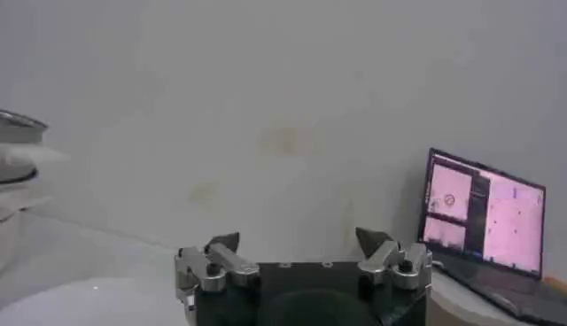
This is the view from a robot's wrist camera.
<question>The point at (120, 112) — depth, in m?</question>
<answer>0.65 m</answer>
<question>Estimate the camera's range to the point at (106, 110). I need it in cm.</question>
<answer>64 cm</answer>
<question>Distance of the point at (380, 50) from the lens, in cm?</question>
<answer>70 cm</answer>
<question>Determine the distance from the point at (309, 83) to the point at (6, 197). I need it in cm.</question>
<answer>58 cm</answer>
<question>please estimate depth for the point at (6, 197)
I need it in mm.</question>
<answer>344 mm</answer>
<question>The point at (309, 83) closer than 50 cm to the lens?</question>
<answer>nope</answer>
